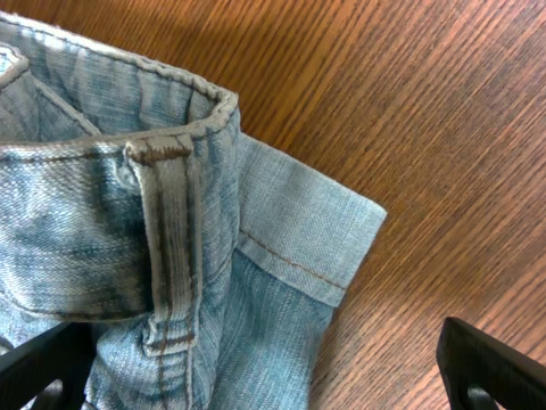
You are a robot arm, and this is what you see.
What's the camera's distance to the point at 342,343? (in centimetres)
13.0
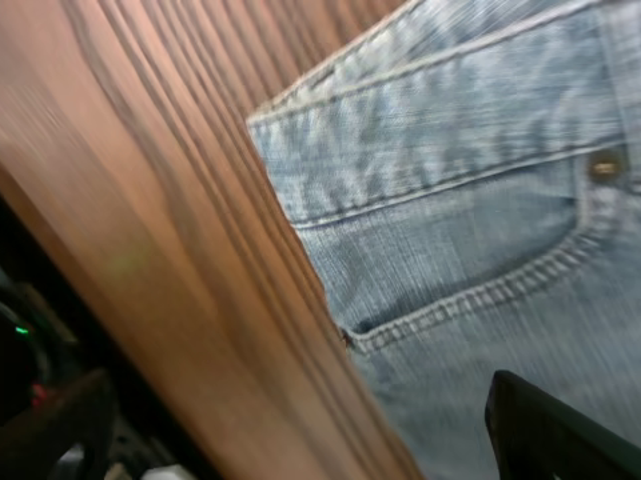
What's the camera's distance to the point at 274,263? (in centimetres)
19.5
